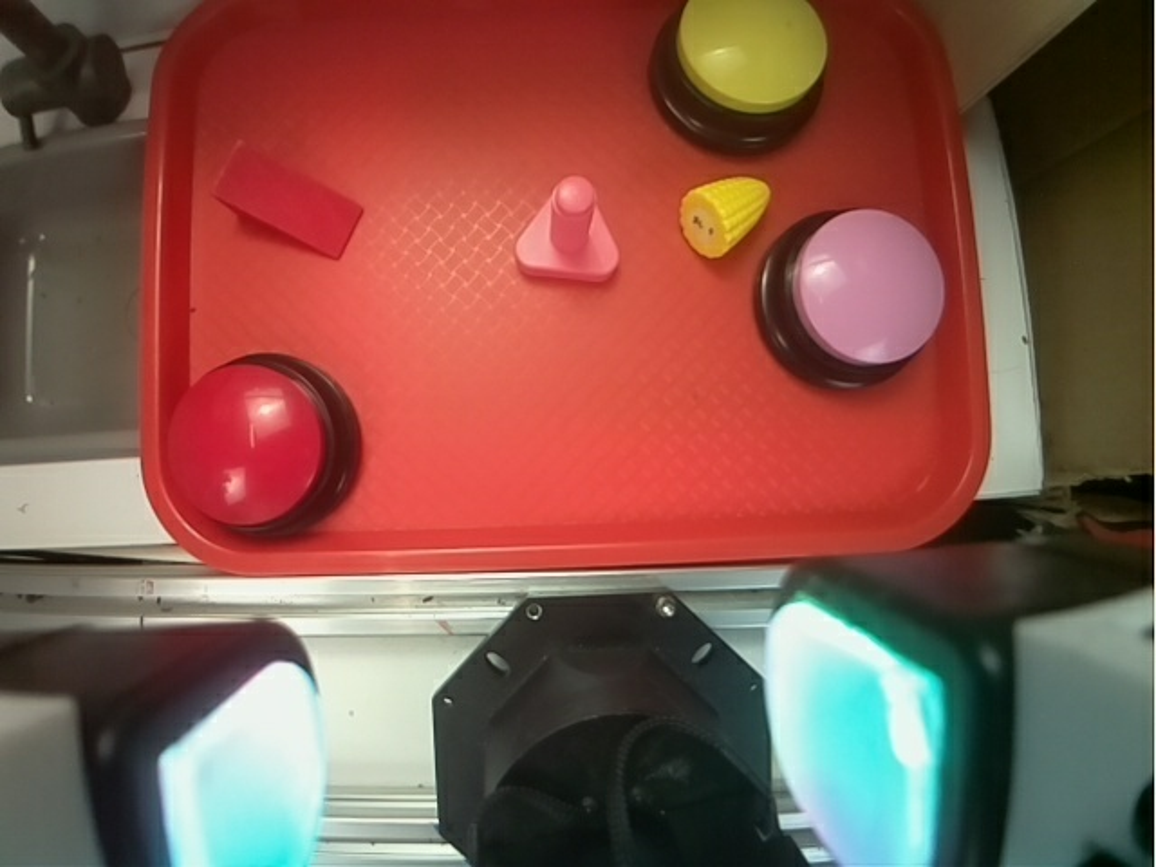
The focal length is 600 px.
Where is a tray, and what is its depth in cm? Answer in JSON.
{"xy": [544, 454], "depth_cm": 29.2}
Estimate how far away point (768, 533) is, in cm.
28.4
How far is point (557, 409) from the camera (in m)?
0.29
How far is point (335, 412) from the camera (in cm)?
27.7
